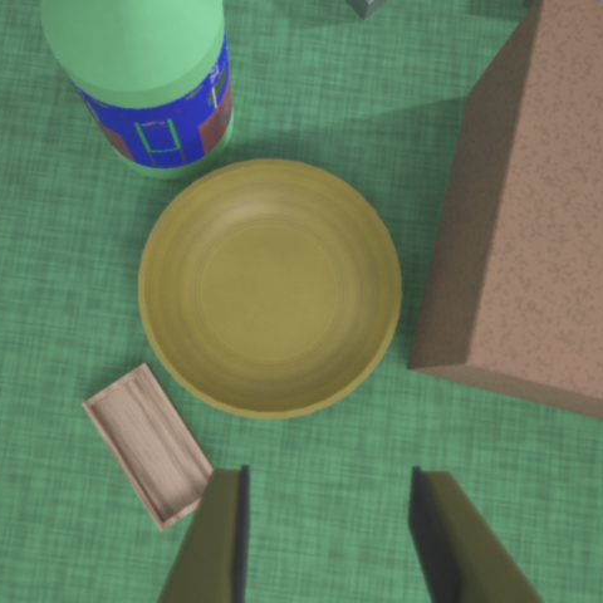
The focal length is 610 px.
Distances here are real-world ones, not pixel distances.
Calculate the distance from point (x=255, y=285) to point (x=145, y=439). 89 millimeters
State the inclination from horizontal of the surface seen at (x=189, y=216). 47°
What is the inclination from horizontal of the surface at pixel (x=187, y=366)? 49°
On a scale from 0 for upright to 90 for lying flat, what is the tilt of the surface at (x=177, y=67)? 36°
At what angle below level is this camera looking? 81°
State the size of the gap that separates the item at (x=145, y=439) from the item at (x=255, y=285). 13 millimeters
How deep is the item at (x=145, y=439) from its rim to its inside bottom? 8 millimeters
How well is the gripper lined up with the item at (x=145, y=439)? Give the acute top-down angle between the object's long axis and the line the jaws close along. 56°
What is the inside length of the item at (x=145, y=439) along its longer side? 63 millimeters
